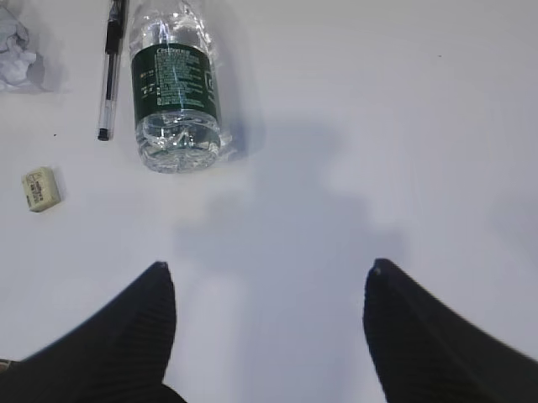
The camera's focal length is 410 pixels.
The scene depth at the yellowish eraser at pixel (x=42, y=192) is thirty-four centimetres.
The real-world length of the yellowish eraser at pixel (x=42, y=192) comes to approximately three centimetres.
